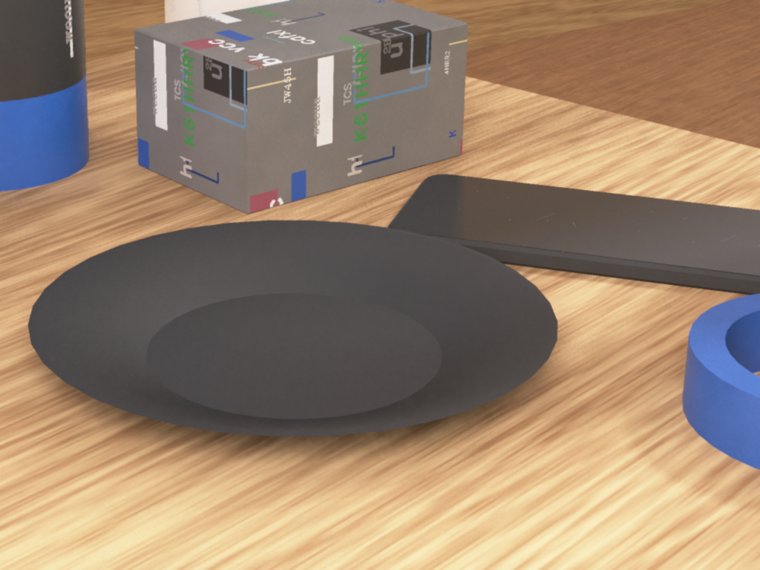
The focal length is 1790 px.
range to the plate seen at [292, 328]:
0.636 m
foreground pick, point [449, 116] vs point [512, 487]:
point [512, 487]
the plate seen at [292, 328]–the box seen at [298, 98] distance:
0.147 m
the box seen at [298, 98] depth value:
0.749 m
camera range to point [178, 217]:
0.746 m
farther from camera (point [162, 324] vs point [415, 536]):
point [162, 324]
